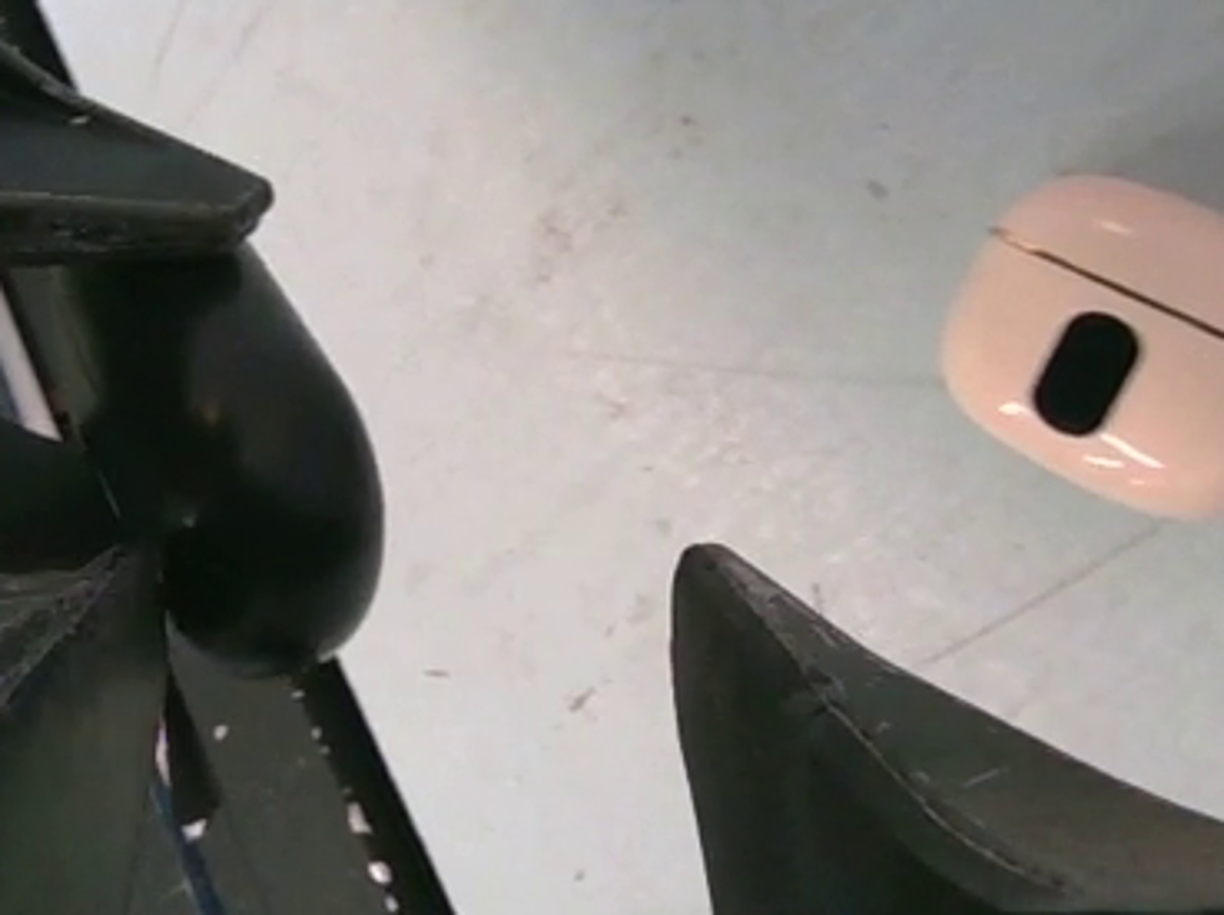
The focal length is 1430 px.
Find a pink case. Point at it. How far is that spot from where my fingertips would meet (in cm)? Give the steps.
Where the fingertips would meet: pixel (412, 572), depth ~ 14.9 cm
Pink case: pixel (1146, 333), depth ~ 20.6 cm
Ahead = object depth - fingertip depth = 20.6 - 14.9 = 5.7 cm
Right of the fingertips ~ 10.6 cm
Down from the fingertips ~ -2.8 cm
Distance = sqrt(ahead**2 + right**2 + down**2) = sqrt(5.7**2 + 10.6**2 + (-2.8)**2) = 12.4 cm
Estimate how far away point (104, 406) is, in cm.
15.2
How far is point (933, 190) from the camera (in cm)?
25.2
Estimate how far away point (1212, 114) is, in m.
0.223
